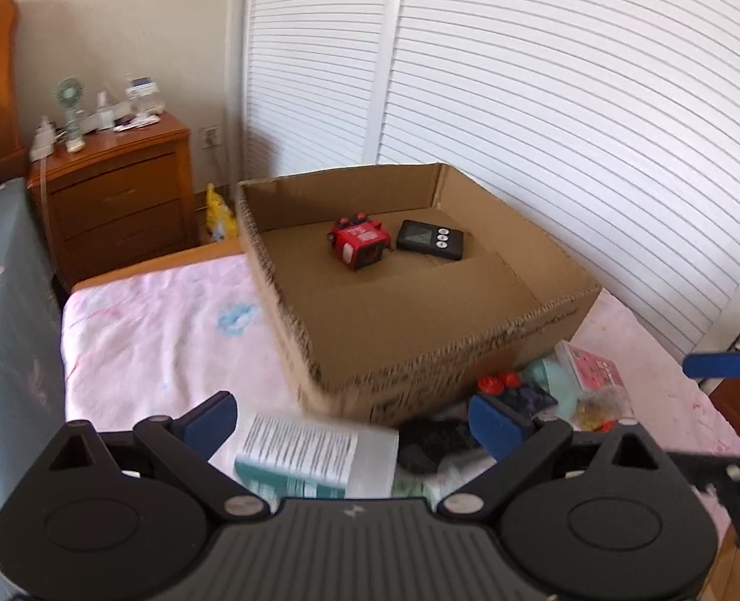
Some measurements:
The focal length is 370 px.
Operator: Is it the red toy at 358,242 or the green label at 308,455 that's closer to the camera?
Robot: green label
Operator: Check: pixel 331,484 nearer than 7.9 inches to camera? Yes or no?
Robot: Yes
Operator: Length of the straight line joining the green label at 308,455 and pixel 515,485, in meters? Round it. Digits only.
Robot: 0.12
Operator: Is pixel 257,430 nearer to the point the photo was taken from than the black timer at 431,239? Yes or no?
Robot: Yes
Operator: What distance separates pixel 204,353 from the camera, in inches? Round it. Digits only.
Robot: 10
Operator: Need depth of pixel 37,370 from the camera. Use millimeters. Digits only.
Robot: 427
